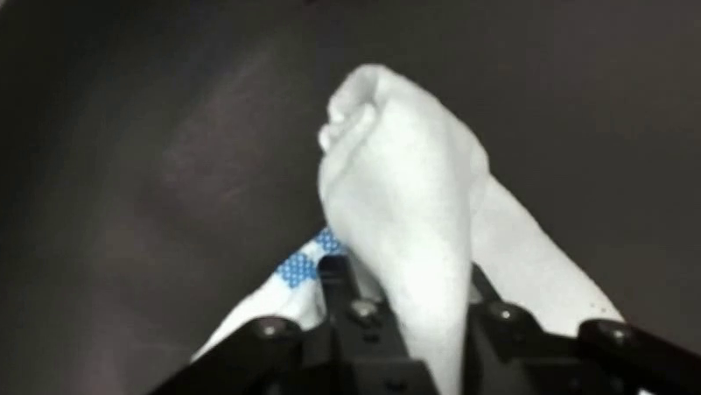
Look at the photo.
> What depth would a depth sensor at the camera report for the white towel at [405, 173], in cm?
14.0
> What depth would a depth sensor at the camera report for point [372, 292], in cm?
14.3
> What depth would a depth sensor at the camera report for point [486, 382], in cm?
12.2
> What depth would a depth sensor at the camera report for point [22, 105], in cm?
12.3
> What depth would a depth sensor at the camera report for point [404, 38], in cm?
16.3
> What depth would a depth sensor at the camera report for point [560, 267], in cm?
17.0
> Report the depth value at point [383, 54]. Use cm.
16.3
